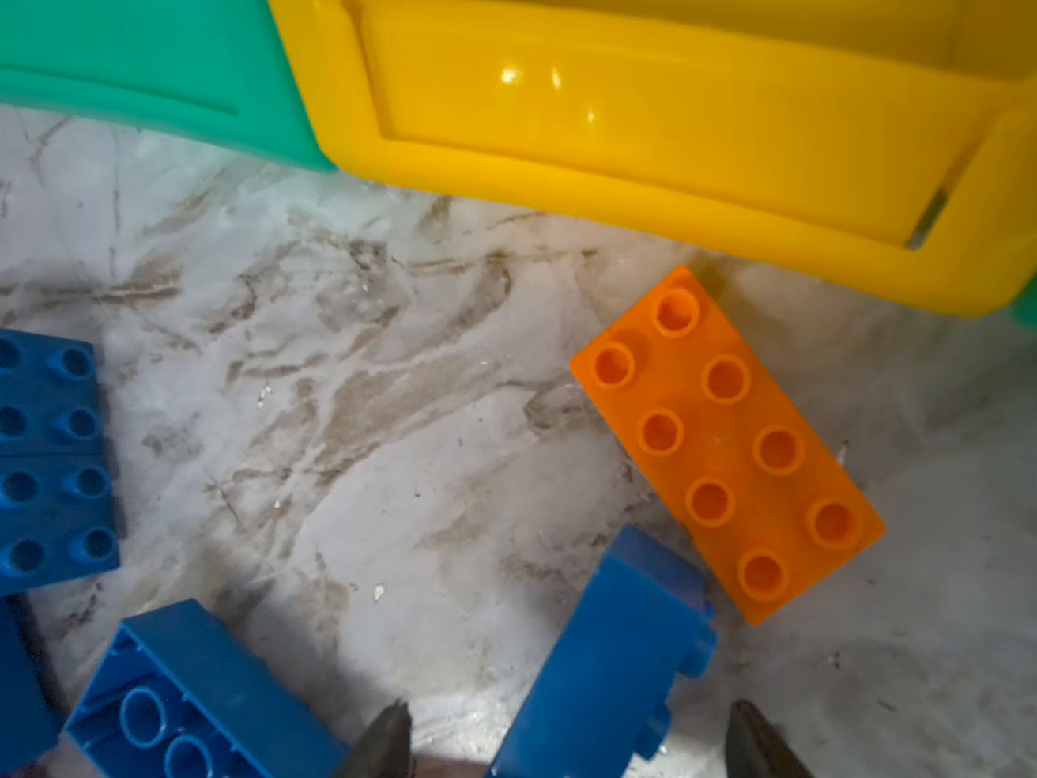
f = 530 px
Prompt: If the blue brick at (593, 716) were picked up and set down at the yellow container at (861, 123), which way would it have moved across the image: left or right?
Response: right

Prompt: Is the orange lego at (740, 469) less than 1.6 centimeters wide? Write 1 for yes and 0 for no.
Response: 0

Prompt: If a person carried the yellow container at (861, 123) to the orange lego at (740, 469), would they be moving it farther from the camera or closer to the camera?
Response: farther

Prompt: Measured from the camera's view, what's the offset of the blue brick at (593, 716) from the orange lego at (740, 469) in left/right, up/down and forward/back?
Response: left by 3.1 centimeters; down by 3.9 centimeters; back by 1.6 centimeters

Prompt: To get the yellow container at (861, 123) to the blue brick at (593, 716), which way does it have to go in the frame: down or up?
Response: down

